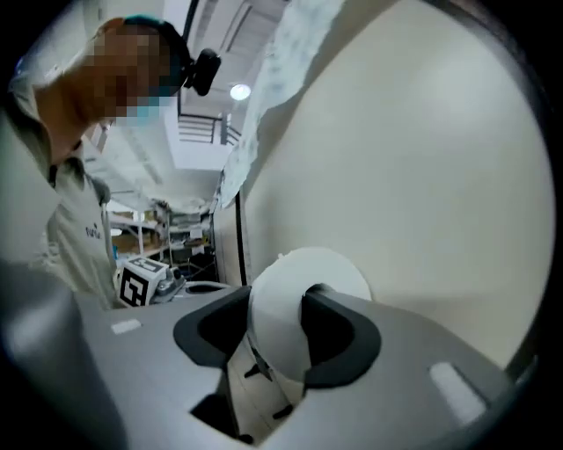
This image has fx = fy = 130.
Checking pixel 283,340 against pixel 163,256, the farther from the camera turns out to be pixel 163,256.
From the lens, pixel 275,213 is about 0.312 m away.
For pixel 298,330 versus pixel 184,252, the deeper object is pixel 184,252.
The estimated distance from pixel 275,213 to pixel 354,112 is 0.245 m.
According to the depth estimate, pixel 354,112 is 0.097 m from the camera.
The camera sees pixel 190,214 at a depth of 2.920 m.
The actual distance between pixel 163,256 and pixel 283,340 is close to 3.233 m.
